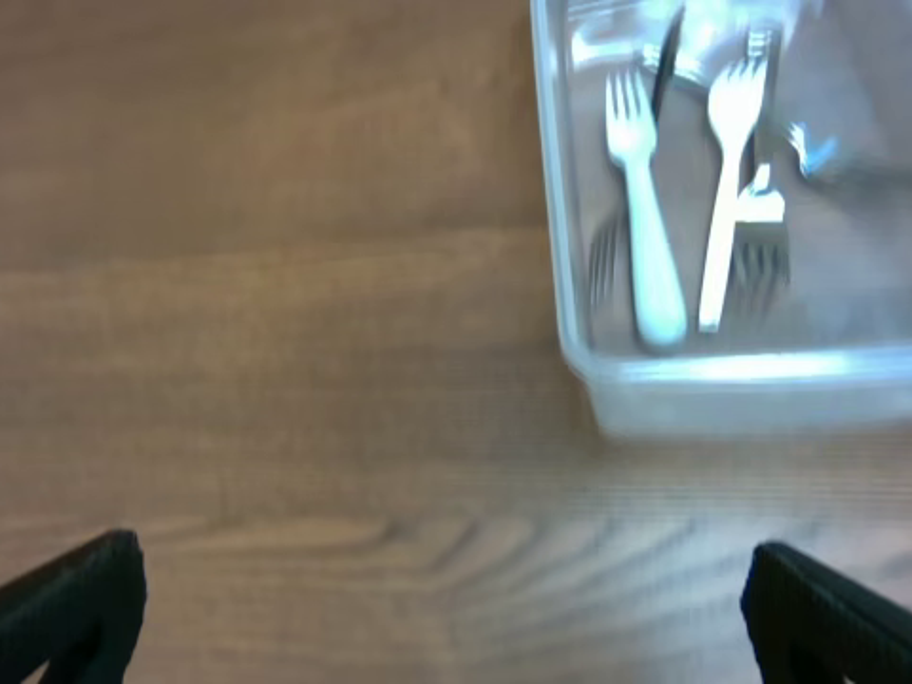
For alignment with the white plastic fork seen at (660, 306), the direction of travel is right.
The fingertips would draw level with the white plastic fork seen at (660, 306) after a forward move of 20.7 cm.
